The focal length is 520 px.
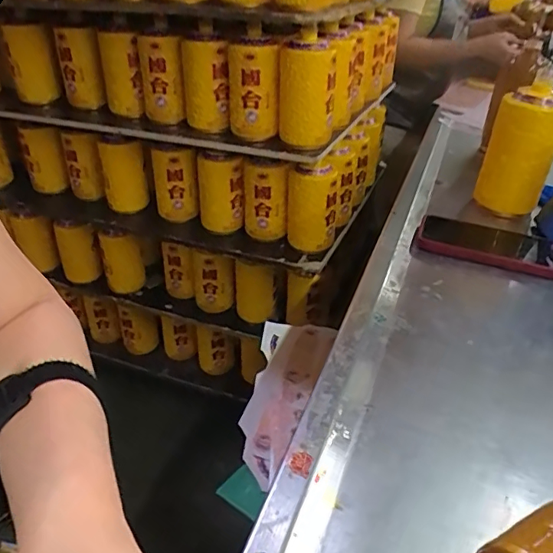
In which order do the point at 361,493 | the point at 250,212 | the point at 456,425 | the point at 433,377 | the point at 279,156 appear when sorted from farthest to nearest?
the point at 250,212, the point at 279,156, the point at 433,377, the point at 456,425, the point at 361,493

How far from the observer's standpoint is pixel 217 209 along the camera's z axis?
1.005m

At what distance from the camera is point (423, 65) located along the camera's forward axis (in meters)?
1.272

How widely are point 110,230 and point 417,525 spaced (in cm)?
94.1

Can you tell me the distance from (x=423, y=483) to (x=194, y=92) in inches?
30.08

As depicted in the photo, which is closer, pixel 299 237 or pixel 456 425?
pixel 456 425

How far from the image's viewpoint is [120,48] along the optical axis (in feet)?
3.110

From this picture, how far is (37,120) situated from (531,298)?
1.008 m

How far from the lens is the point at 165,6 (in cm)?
83.5

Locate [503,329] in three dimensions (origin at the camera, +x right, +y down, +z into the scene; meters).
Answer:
(0.224, 0.053, 0.515)

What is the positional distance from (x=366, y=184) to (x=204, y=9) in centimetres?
52.7

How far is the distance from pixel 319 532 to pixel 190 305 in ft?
2.934

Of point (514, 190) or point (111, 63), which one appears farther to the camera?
point (111, 63)

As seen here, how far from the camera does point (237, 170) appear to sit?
954mm

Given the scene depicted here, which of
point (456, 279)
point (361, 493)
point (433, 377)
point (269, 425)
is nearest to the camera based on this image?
point (361, 493)

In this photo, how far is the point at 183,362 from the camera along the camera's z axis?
1.277m

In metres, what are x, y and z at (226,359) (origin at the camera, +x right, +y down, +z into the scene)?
(-0.118, 0.196, 1.230)

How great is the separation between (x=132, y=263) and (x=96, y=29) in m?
0.485

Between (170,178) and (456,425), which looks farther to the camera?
(170,178)

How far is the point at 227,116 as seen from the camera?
899mm

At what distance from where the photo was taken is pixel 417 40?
1.306m

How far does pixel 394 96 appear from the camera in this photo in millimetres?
1460

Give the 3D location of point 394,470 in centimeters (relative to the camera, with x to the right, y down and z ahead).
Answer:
(8.5, 14.0, 37.7)
